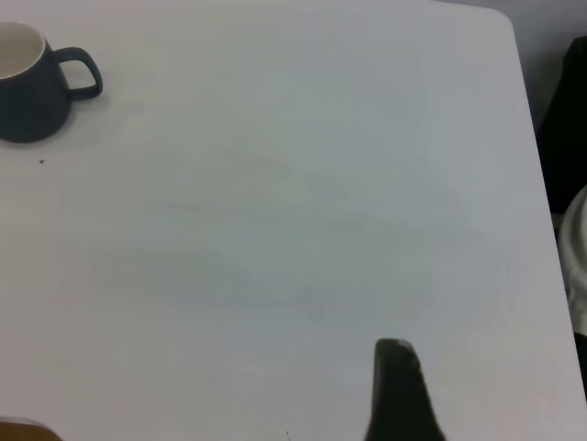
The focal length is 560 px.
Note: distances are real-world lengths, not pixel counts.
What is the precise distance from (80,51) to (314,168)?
0.834ft

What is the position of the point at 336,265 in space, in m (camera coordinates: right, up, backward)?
(0.044, -0.037, -0.518)

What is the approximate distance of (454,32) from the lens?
692 millimetres

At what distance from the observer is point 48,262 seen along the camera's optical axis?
49.9cm

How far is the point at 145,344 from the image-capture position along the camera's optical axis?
0.47 m

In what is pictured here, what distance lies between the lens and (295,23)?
68.0 cm

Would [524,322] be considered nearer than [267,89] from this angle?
Yes

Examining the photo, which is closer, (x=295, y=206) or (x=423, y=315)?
(x=423, y=315)

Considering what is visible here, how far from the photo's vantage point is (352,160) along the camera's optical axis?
581 millimetres

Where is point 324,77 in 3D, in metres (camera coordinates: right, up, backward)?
(0.041, 0.168, -0.638)

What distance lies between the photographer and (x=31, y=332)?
1.530ft

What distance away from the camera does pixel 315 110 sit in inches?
24.08

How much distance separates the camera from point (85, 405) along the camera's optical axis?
0.44 metres

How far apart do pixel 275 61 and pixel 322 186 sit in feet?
0.58

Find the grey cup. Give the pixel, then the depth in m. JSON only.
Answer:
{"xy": [27, 101], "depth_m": 0.504}

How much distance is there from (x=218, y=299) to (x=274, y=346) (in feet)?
0.21

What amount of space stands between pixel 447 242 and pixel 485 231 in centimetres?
4.2

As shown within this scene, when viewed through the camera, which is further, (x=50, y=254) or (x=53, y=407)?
(x=50, y=254)
